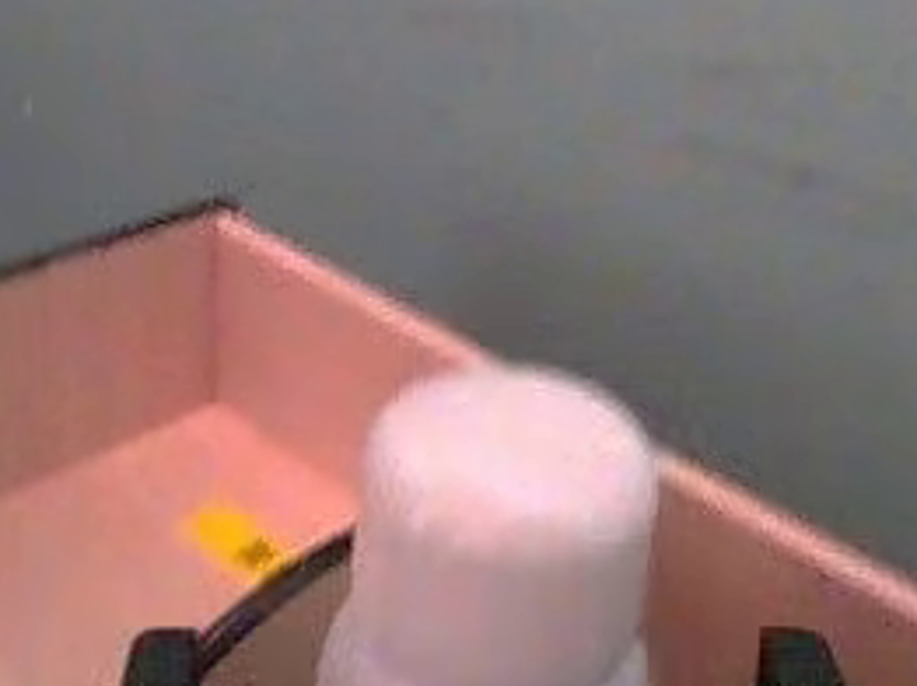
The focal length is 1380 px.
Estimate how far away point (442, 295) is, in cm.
40.6
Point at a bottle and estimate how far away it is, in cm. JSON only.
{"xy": [481, 680], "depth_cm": 15.6}
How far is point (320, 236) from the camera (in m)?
0.43
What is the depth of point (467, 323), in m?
0.40
